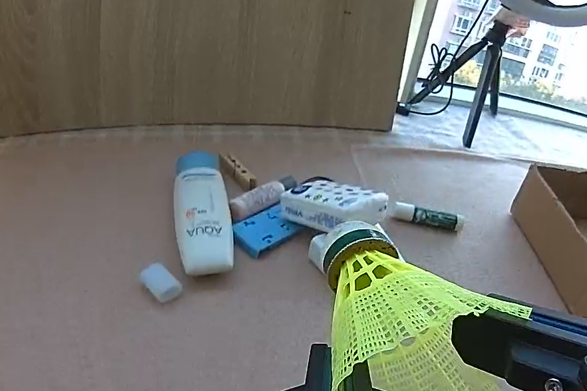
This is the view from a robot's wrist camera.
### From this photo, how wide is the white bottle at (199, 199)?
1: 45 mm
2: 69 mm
1: 45 mm

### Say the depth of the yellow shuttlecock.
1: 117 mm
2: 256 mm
1: 117 mm

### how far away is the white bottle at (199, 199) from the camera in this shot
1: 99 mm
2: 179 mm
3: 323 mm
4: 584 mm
3: 323 mm

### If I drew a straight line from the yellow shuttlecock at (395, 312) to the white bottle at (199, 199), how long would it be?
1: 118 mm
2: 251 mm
2: 251 mm

